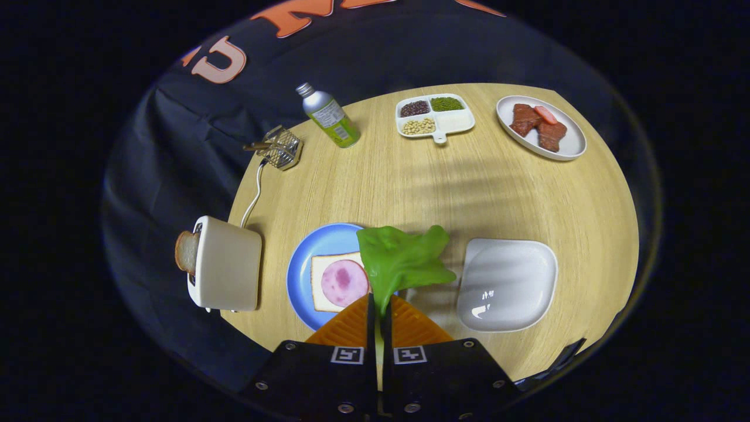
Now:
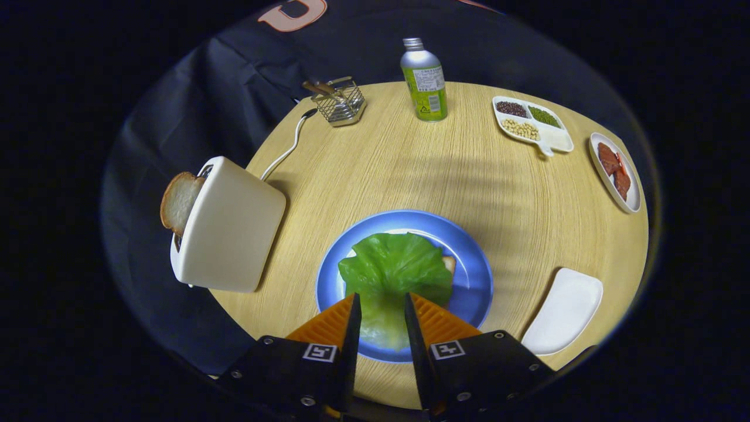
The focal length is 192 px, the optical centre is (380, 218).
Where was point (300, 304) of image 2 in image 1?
[288, 311]
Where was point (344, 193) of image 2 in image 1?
[296, 222]
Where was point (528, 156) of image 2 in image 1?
[428, 149]
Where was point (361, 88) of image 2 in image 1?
[293, 131]
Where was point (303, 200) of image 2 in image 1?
[272, 234]
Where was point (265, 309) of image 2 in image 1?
[268, 323]
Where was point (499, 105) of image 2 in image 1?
[402, 110]
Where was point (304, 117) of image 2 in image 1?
[261, 165]
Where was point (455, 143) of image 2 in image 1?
[365, 160]
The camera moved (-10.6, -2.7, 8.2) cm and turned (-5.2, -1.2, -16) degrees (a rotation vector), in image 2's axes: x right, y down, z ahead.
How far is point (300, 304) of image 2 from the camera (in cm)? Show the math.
In image 1: (288, 311)
Lens distortion: too large to triangulate
Estimated depth ~ 26.0 cm
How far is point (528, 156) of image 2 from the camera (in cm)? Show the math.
In image 1: (428, 149)
Lens distortion: too large to triangulate
Estimated depth ~ 22.7 cm
